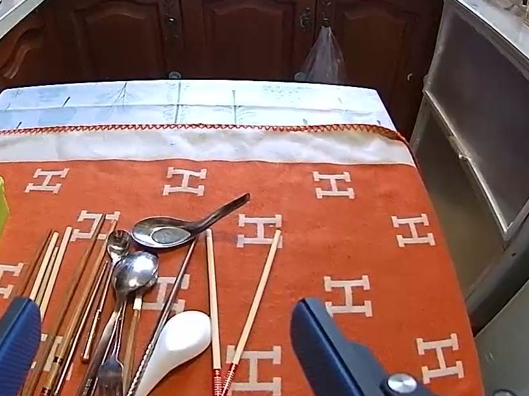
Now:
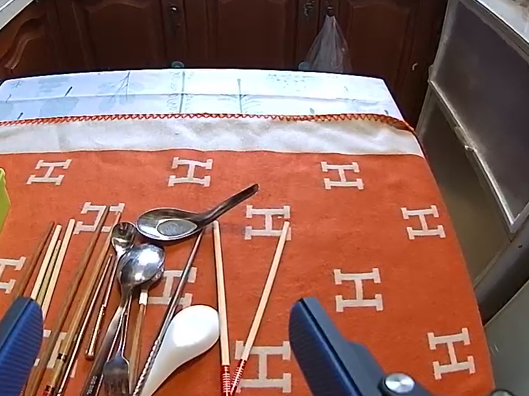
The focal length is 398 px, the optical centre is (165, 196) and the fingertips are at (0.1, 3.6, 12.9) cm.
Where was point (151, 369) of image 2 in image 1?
[144, 373]
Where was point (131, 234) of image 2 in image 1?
[126, 242]
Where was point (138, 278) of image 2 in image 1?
[133, 284]
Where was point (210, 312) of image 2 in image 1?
[202, 318]
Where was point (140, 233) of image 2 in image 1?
[135, 241]
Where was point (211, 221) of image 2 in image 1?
[204, 229]
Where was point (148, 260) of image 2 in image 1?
[142, 267]
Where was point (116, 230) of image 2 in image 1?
[111, 237]
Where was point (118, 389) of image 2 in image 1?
[112, 392]
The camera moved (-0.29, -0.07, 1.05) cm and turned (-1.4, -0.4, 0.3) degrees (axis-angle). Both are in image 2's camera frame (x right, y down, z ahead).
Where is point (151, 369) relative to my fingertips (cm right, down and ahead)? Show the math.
Same point in image 1: (144, 373)
Lens distortion: too large to triangulate
Depth: about 28.5 cm
Right of the camera: about -1.1 cm
Down from the camera: about 13.3 cm
Offset = (right, down, depth) - fingertips = (-1.1, 13.3, 28.5) - (0.1, 3.6, 12.9) = (-1.2, 9.7, 15.6) cm
Would closing now pinch that exact spot? no
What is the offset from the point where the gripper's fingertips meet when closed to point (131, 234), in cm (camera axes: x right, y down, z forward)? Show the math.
Same point in image 1: (126, 242)
Lens distortion: small
Corrected for the turn = (126, 242) rotated by (1.4, 0.4, -0.3) degrees = (129, 232)
Parallax in x = 129 - 131 = -2 px, too small to triangulate
Depth: about 38.5 cm
Right of the camera = (x - centre x) * depth / focal length = (131 - 165) * 38.5 / 398 = -3.3 cm
Down from the camera = (y - centre y) * depth / focal length = (234 - 196) * 38.5 / 398 = 3.7 cm
Offset = (right, down, depth) - fingertips = (-3.3, 3.7, 38.5) - (0.1, 3.6, 12.9) = (-3.4, 0.1, 25.6) cm
Would closing now pinch that exact spot? no
